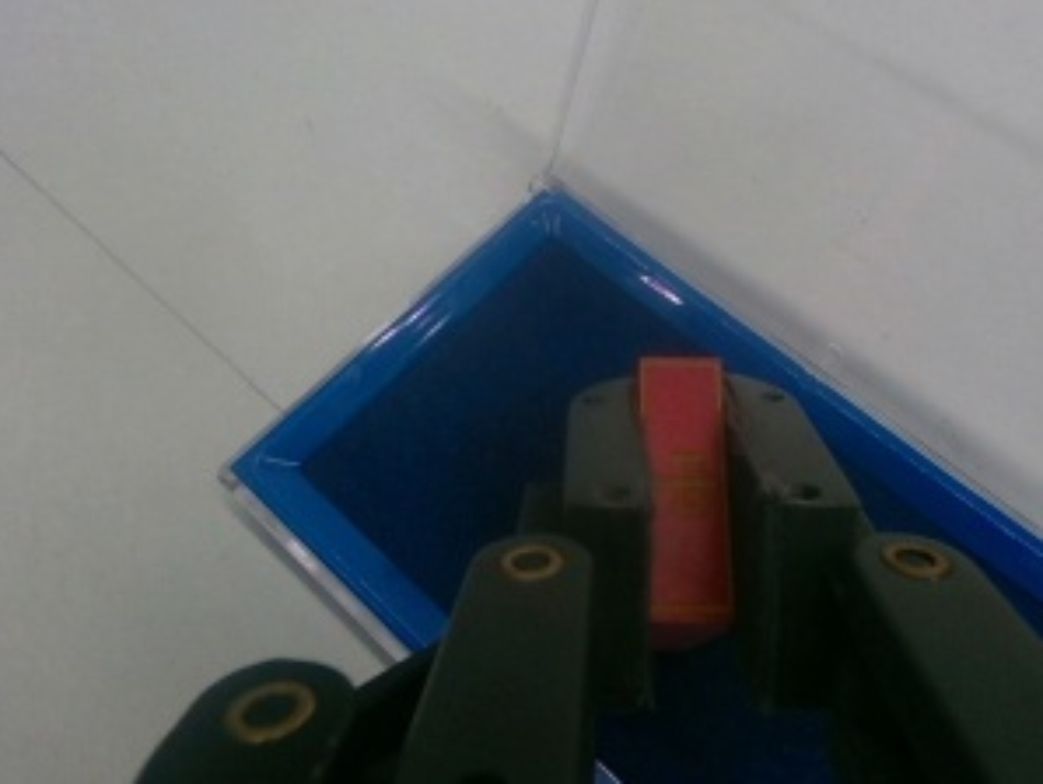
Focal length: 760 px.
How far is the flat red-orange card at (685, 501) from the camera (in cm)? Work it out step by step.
Real size ≈ 3.8 cm
Endpoints: (680, 357), (690, 640)
Size in pixels = √((690 - 680)² + (640 - 357)²) = 283 px
Distance from the camera = focal length × real size / size in pixels = 760 × 3.8 / 283 = 10.2 cm
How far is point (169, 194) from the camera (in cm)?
17.5
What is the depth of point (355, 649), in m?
0.14
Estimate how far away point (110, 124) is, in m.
0.18
